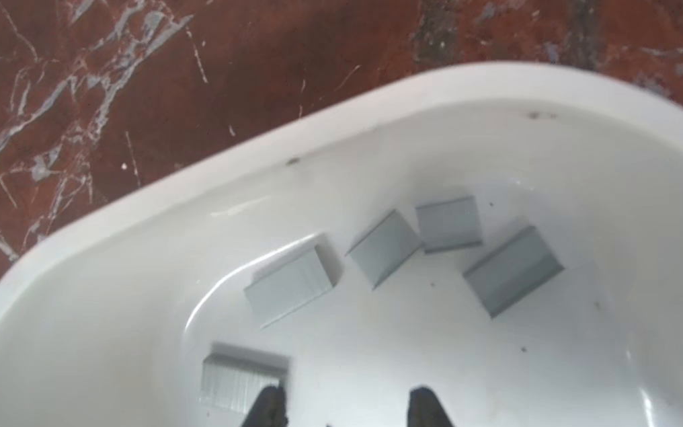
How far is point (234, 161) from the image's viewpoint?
0.081m

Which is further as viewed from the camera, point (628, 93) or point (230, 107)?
point (230, 107)

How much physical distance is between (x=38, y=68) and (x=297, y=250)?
0.122 m

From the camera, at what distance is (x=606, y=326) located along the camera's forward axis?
0.414 ft

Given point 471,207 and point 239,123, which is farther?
point 239,123

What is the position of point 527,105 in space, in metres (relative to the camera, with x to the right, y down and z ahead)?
(0.030, -0.016, 0.071)

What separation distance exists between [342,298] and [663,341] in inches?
3.25

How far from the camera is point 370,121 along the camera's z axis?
75 millimetres

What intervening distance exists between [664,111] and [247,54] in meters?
0.121

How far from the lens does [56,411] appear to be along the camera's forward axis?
120 millimetres

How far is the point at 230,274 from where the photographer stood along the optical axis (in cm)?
14.5

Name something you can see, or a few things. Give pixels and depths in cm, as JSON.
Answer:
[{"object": "white tray", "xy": [201, 174], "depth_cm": 8.3}]

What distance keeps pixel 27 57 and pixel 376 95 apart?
16.2 centimetres

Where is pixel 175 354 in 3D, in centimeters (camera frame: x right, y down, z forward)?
(-5.2, 4.0, 15.0)

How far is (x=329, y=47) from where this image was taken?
142 millimetres

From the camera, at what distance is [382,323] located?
140 mm

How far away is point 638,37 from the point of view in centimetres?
12.3
